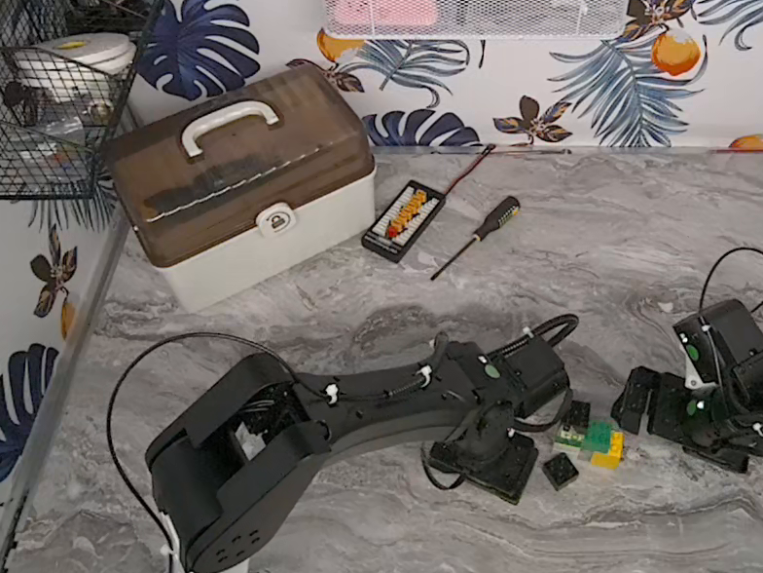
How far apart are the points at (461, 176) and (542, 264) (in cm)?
20.9
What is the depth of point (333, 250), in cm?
109.7
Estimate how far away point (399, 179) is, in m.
1.19
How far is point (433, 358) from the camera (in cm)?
61.3
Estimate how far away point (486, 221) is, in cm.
112.1
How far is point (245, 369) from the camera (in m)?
0.51
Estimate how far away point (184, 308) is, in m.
1.02
